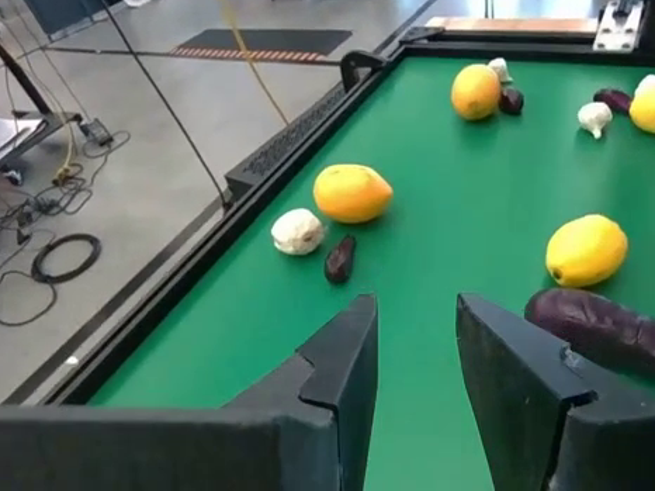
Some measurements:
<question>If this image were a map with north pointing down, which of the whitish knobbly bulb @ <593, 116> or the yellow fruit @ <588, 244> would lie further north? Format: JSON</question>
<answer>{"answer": "the yellow fruit"}</answer>
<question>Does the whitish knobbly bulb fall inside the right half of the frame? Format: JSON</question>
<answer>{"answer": "yes"}</answer>
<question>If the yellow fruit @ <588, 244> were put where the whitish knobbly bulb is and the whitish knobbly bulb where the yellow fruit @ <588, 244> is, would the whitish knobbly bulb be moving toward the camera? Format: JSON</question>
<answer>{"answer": "yes"}</answer>
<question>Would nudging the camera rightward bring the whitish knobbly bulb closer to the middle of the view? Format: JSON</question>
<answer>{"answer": "yes"}</answer>
